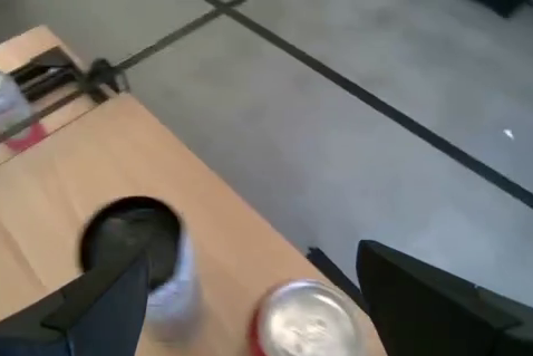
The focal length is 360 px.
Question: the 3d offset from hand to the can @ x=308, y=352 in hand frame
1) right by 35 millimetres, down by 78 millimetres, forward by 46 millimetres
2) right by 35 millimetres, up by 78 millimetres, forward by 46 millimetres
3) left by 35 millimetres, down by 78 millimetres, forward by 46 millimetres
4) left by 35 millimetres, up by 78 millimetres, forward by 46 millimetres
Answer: 1

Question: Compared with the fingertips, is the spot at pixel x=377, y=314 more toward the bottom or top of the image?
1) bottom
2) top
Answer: 1

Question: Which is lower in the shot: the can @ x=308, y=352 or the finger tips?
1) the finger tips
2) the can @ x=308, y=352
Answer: 2

